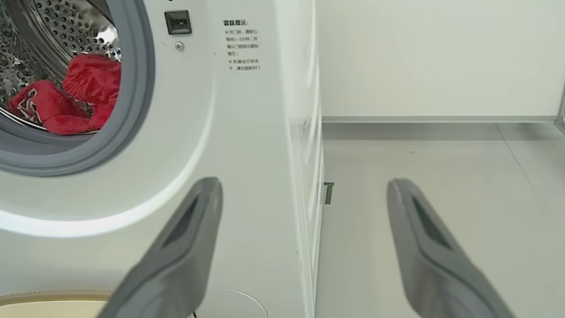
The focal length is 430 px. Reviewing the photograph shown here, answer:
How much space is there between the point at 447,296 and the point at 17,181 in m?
0.545

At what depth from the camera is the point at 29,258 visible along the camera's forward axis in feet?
1.765

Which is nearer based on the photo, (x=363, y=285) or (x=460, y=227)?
(x=363, y=285)

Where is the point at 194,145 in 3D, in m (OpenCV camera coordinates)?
(-0.094, -0.016, 0.446)

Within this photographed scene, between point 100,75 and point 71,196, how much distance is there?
14.7 centimetres

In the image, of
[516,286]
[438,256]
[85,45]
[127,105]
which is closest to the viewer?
[438,256]

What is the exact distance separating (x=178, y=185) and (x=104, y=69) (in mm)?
187

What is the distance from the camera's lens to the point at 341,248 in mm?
790

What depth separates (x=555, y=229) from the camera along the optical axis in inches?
31.01

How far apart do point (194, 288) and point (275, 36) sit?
30.9cm

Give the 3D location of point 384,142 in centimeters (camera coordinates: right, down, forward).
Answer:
(26.7, -4.7, 113.5)

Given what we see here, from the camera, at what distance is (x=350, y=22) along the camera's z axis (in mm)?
944

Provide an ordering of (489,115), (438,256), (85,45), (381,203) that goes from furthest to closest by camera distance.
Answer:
(489,115), (381,203), (85,45), (438,256)

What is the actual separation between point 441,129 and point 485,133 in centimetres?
11.2

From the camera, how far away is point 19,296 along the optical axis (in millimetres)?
536

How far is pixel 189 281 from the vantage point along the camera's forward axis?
0.284 feet

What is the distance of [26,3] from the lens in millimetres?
753

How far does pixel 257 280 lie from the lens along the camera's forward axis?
0.524 m

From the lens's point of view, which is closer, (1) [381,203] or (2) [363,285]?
(2) [363,285]

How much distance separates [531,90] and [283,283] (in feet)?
2.588

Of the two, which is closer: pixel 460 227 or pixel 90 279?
pixel 90 279

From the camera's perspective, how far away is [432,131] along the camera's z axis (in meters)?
1.163

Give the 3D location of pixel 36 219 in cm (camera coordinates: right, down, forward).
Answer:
(-30.7, 7.4, 52.4)
